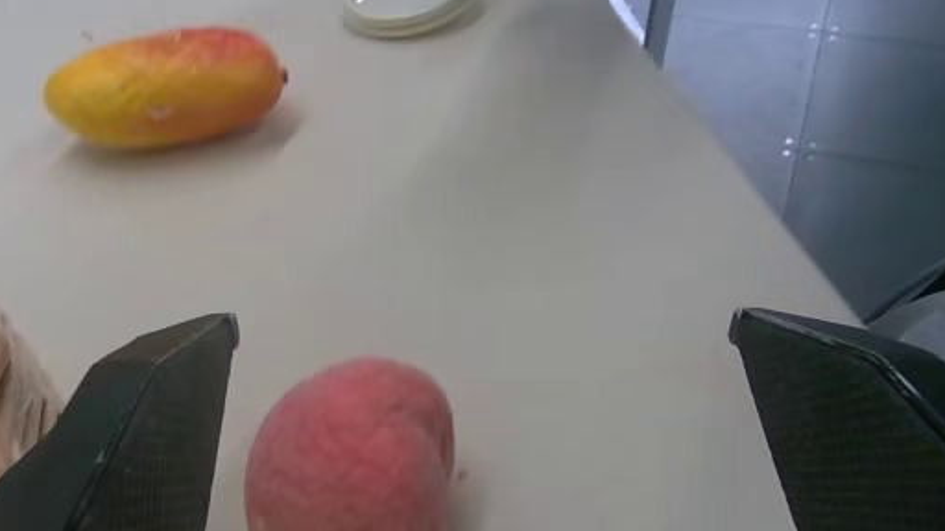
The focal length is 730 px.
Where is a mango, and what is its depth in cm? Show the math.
Pixel: (187, 85)
Edges: (53, 113), (279, 66)
Apparent span = sqrt((279 - 53)**2 + (113 - 66)**2) = 231 px
Real span ~ 10.8 cm
Depth = focal length * real span / apparent span = 730 * 10.8 / 231 = 34.1 cm
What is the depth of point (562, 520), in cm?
20.5
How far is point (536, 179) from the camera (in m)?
0.314
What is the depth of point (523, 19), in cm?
40.8
